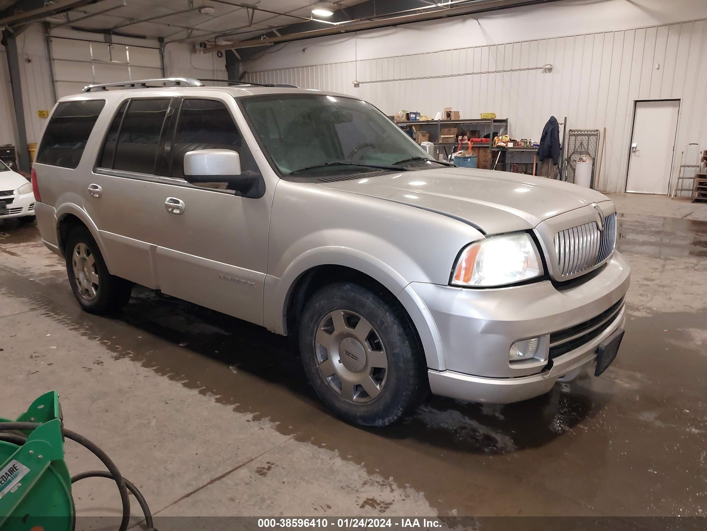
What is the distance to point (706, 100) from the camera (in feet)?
39.4

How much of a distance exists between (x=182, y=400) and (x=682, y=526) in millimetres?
2464

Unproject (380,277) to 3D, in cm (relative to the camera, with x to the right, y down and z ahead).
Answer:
(12, 5, 227)

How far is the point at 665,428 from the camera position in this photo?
2650 millimetres

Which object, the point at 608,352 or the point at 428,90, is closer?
the point at 608,352

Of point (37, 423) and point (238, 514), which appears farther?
point (238, 514)

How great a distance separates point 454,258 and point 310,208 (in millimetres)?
816

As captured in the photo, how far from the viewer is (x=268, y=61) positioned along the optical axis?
792 inches

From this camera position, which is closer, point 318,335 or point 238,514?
point 238,514

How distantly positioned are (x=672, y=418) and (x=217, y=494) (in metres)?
2.38

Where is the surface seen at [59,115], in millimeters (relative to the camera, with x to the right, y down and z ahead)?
(-2464, -1253, 4270)

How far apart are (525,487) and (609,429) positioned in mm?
754

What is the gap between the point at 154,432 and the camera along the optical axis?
261cm

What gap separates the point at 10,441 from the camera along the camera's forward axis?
162 centimetres

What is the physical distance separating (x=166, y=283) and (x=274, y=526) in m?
1.92

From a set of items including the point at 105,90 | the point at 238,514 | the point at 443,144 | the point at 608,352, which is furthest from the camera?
the point at 443,144

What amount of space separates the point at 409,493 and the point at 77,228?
11.2 feet

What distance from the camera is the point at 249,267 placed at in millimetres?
2854

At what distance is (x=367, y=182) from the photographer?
8.95 feet

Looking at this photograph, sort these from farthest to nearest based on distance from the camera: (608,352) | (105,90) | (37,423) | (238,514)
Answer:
1. (105,90)
2. (608,352)
3. (238,514)
4. (37,423)

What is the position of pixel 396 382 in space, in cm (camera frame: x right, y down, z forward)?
(20, 54, 235)

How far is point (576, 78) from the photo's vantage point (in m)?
13.3

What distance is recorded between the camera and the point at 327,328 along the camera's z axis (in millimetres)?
2617
